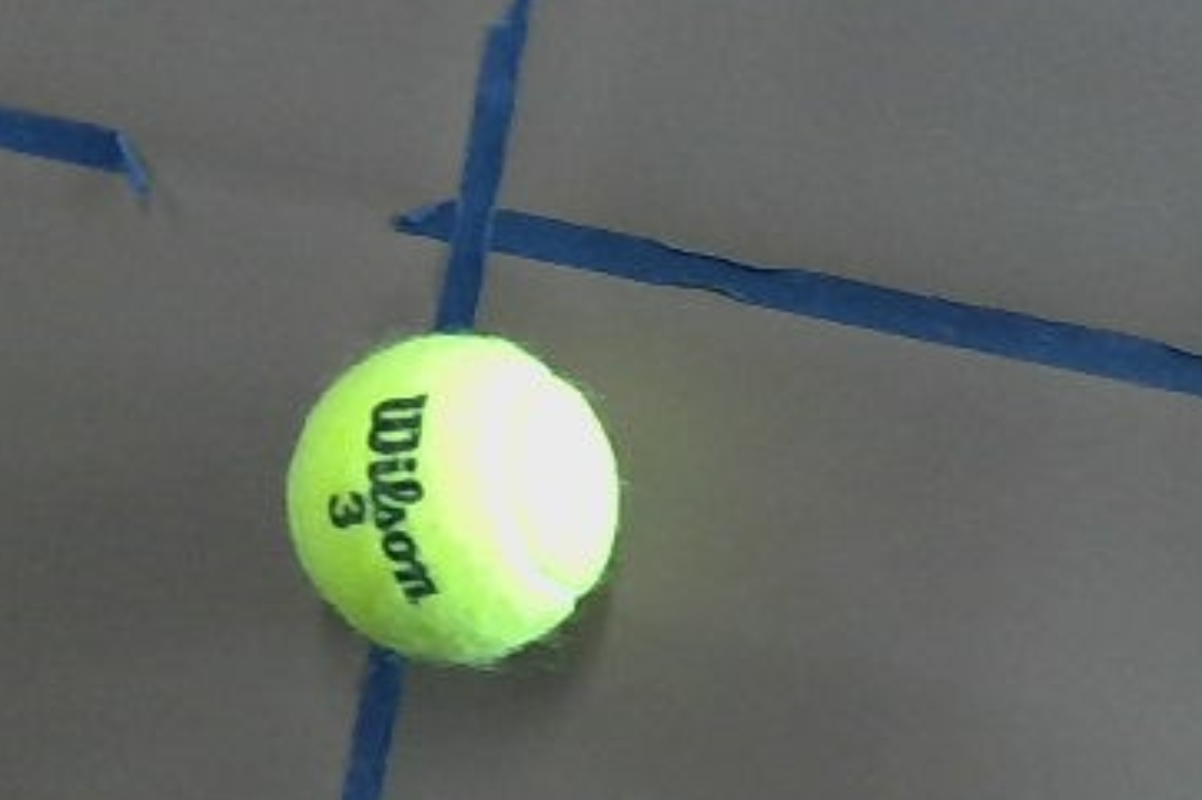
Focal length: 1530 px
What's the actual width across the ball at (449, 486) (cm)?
6.7 cm
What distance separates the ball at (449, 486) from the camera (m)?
0.300 m
